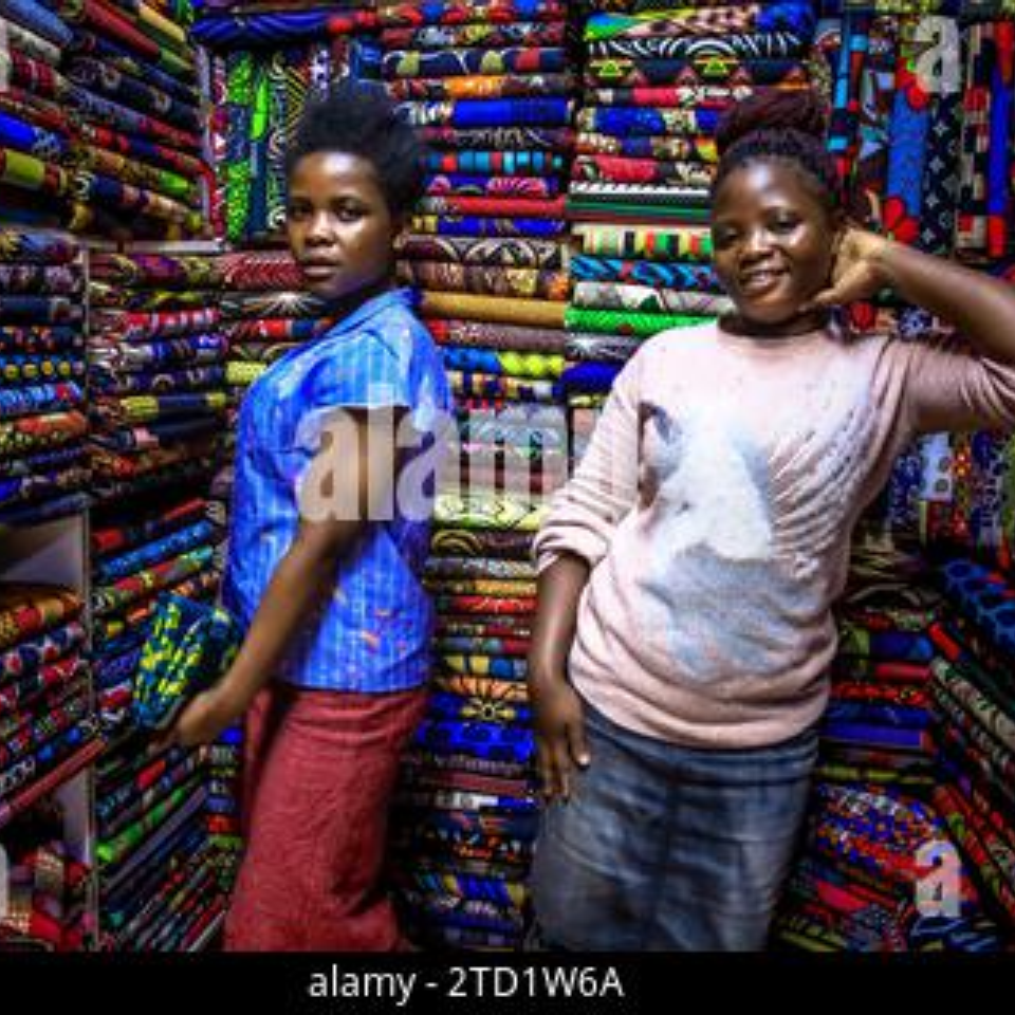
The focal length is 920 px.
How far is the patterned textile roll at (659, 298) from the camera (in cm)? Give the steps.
Opposite edges: (571, 293), (729, 304)
Physical size: about 28.7 cm
Size in the image = sqrt((729 - 571)^2 + (304 - 293)^2) = 158 px
Distance from the camera = focal length * physical size / size in the image = 920 * 28.7 / 158 = 167.1 cm
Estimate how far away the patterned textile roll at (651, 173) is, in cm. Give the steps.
Opposite edges: (571, 168), (713, 174)
Physical size: about 25.8 cm
Size in the image = sqrt((713 - 571)^2 + (174 - 168)^2) = 142 px
Distance from the camera = focal length * physical size / size in the image = 920 * 25.8 / 142 = 167.2 cm
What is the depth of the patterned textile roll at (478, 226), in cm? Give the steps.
Opposite edges: (413, 224), (565, 229)
Physical size: about 29.9 cm
Size in the image = sqrt((565 - 413)^2 + (229 - 224)^2) = 152 px
Distance from the camera = focal length * physical size / size in the image = 920 * 29.9 / 152 = 181.0 cm
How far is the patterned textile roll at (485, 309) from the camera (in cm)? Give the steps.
Opposite edges: (419, 303), (565, 316)
Physical size: about 29.0 cm
Size in the image = sqrt((565 - 419)^2 + (316 - 303)^2) = 147 px
Distance from the camera = focal length * physical size / size in the image = 920 * 29.0 / 147 = 181.5 cm
